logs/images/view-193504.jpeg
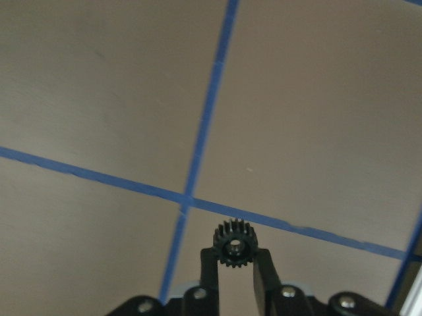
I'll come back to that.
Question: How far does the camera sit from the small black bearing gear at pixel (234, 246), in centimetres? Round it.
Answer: About 17 centimeters

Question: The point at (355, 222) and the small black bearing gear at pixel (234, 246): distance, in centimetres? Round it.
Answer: About 20 centimeters

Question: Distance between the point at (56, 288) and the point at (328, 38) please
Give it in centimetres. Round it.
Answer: About 38 centimeters

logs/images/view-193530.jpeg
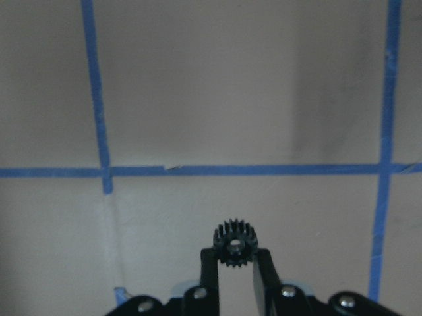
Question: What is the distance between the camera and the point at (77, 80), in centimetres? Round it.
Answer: About 27 centimeters

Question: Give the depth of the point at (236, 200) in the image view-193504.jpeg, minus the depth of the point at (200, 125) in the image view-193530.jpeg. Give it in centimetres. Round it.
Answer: 4 centimeters

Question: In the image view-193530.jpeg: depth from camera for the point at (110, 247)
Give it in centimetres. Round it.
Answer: About 30 centimeters

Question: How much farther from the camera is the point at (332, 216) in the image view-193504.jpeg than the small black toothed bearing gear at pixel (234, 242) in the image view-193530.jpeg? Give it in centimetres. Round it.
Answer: 14 centimeters

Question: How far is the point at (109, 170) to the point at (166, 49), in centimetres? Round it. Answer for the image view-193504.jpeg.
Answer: About 13 centimeters

